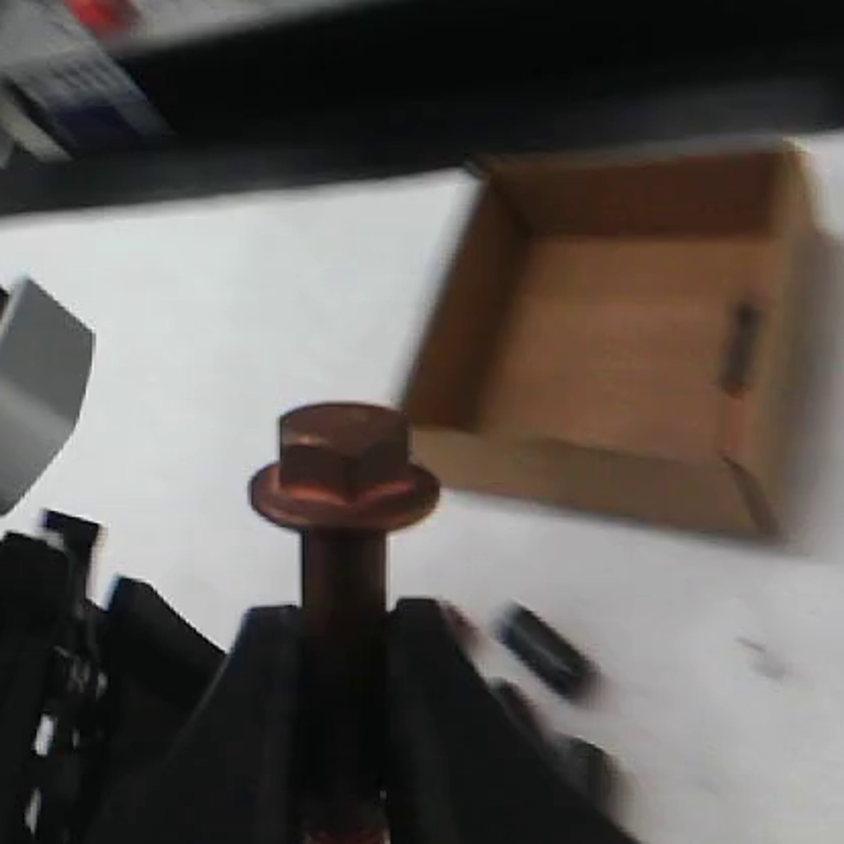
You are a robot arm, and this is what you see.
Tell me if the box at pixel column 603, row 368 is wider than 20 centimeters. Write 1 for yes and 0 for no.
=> 0
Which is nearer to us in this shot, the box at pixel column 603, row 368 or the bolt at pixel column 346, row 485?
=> That would be the bolt.
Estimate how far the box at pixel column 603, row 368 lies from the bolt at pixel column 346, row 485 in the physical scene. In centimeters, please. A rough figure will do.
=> Best guess: 38 centimeters.
